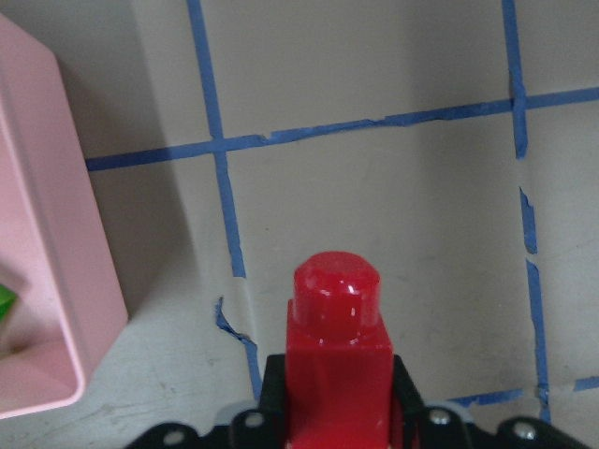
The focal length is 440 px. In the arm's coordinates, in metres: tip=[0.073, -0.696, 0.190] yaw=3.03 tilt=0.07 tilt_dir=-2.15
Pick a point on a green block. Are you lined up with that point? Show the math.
Green block: pixel (7, 296)
Spot straight below the gripper: (333, 381)
Error right in the image ≈ -0.234 m
Error up in the image ≈ 0.000 m
Image right, in the arm's axes = (cos(yaw), sin(yaw)) = (cos(3.03), sin(3.03)) = (-0.994, 0.111)
Image up, in the arm's axes = (-sin(yaw), cos(yaw)) = (-0.111, -0.994)
Move = error right * image right + error up * image up = -0.234 * (-0.994, 0.111) + 0.000 * (-0.111, -0.994) = (0.233, -0.026) m
Goal = tip + move = (0.073, -0.696) + (0.233, -0.026) = (0.306, -0.722) m
Length of the move = sqrt(0.233^2 + (-0.026)^2) = 0.234 m
Lined up (within 0.02 m)? 0.234 >= 0.02, so no
